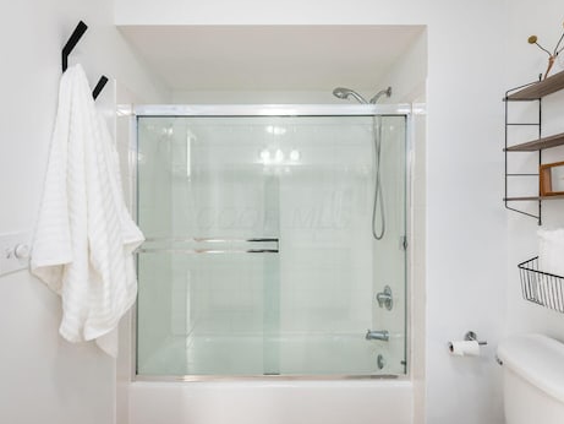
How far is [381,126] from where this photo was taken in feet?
6.37

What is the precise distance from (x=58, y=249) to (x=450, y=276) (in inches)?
60.9

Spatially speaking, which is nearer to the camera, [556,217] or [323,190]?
[556,217]

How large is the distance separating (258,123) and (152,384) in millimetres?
1395

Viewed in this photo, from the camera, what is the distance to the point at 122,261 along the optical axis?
127 centimetres

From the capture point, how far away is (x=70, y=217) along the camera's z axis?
1.14 meters

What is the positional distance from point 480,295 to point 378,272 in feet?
1.57

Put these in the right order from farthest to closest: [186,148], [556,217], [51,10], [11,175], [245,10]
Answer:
[186,148] → [245,10] → [556,217] → [51,10] → [11,175]

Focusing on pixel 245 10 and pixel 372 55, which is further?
pixel 372 55

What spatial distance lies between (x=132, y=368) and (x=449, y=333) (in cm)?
151

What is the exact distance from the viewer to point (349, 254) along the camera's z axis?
2016mm

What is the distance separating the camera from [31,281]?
3.51 ft

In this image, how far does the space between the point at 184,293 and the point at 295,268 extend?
60 cm

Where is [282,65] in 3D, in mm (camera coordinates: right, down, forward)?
(-2, -837, 2162)

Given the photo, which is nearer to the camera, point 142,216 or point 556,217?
point 556,217

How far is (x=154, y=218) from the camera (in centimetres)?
191

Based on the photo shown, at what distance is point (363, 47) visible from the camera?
6.29 feet

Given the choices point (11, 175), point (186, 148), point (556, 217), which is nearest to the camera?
point (11, 175)

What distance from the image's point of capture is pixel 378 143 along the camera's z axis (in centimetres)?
196

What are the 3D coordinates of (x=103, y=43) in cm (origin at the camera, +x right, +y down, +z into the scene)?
(-74, -70, 155)

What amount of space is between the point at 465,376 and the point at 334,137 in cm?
128

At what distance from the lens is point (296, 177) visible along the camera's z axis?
1.98 m

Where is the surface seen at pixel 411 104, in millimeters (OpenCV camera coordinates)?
(624, -516, 1834)
